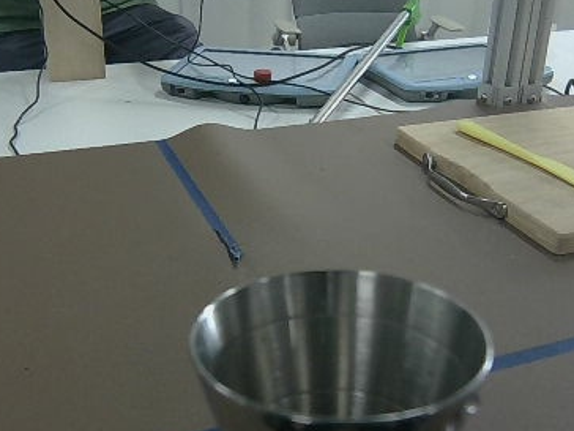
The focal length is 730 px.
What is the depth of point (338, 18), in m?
2.410
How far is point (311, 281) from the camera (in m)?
0.196
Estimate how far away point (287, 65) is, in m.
1.233
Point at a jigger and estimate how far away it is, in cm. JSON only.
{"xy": [344, 376], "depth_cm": 19.4}
